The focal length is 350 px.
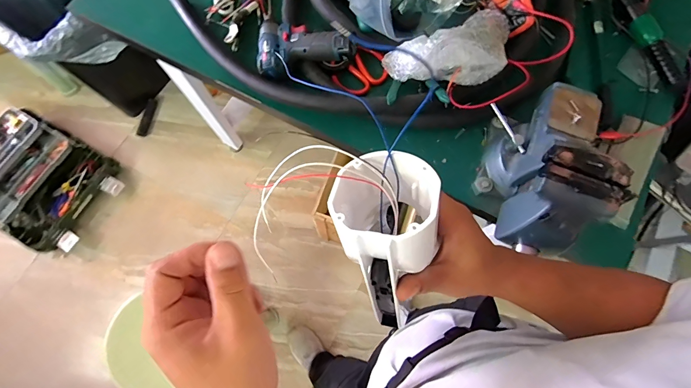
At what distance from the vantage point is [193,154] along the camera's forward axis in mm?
1602

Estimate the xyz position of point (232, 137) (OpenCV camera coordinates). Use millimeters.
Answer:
(-438, -221, 1356)

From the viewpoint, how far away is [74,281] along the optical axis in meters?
1.390

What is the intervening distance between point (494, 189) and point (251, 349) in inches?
20.96

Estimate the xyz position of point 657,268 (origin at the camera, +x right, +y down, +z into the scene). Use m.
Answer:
(1.243, 0.298, 1.389)

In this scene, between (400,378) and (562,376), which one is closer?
(562,376)

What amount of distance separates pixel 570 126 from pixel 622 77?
0.305 metres

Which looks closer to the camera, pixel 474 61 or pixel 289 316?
pixel 474 61

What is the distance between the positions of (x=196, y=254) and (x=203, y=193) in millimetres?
1470

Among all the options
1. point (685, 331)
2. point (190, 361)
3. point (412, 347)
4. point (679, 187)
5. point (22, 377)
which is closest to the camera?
point (190, 361)

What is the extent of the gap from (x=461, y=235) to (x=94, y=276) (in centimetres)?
157.8

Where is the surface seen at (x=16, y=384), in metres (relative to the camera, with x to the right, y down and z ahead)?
(-1.213, 0.704, 1.284)

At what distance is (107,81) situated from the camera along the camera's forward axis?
4.588 feet

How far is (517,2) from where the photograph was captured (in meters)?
0.664

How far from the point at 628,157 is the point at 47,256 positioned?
6.265 ft

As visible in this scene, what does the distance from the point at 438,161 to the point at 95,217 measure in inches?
56.33

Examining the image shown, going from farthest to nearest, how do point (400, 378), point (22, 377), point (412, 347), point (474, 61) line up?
point (22, 377), point (474, 61), point (412, 347), point (400, 378)

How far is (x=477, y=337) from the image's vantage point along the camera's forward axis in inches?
14.43

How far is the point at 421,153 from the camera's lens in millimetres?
661

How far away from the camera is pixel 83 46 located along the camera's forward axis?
1091 millimetres

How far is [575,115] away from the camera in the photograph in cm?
54.3

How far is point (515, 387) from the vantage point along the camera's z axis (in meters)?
0.276
